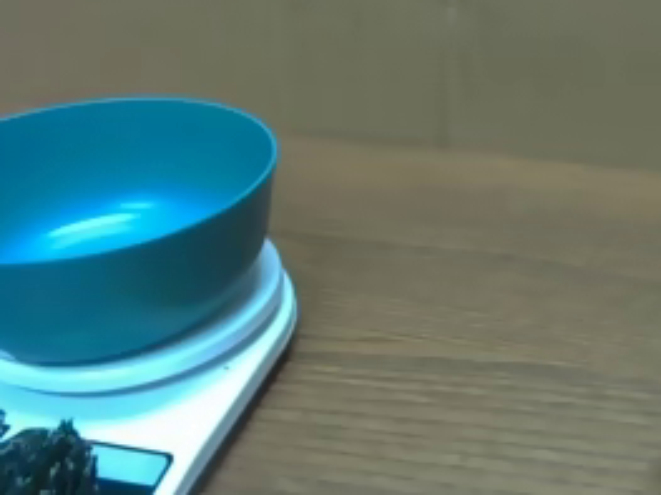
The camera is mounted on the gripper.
- pixel x=111, y=272 camera distance: 33 centimeters.
- which nearer pixel x=147, y=214 vs pixel x=36, y=385: Pixel x=36, y=385.
- distance between pixel x=385, y=295 and the bowl at x=76, y=229: 17 centimeters.
- pixel x=433, y=106 range from camera: 63 centimeters.
- the bowl at x=76, y=229 z distance from camera: 46 centimeters.
- pixel x=338, y=262 distance to camera: 50 centimeters.
